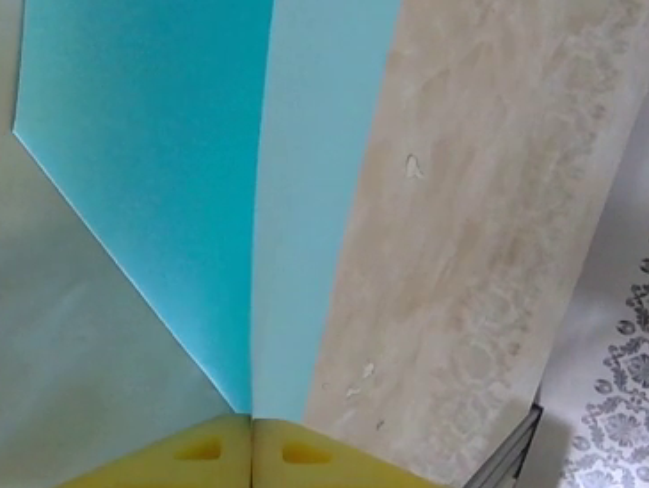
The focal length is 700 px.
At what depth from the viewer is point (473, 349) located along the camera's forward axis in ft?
1.22

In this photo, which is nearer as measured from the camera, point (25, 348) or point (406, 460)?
point (25, 348)

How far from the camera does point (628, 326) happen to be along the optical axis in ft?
2.18

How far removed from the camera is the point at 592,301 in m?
0.68

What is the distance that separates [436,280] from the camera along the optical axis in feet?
0.90

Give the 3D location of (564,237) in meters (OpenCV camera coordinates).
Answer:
(0.159, -0.005, 0.487)

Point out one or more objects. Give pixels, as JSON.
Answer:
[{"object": "sheet", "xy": [160, 68]}]

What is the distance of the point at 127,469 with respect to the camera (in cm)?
7.5

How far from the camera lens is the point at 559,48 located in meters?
0.31

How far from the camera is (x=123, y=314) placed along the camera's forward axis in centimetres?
12.2

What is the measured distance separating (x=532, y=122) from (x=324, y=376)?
6.53 inches

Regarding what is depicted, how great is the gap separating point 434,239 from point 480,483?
0.36m

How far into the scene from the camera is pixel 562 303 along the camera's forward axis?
1.924ft

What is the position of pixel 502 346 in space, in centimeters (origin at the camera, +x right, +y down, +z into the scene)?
(10.4, 6.0, 43.3)

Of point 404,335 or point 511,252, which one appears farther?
point 511,252

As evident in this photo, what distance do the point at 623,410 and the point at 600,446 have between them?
4.1 cm

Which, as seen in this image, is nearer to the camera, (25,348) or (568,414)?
(25,348)

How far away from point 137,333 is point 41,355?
0.02 meters
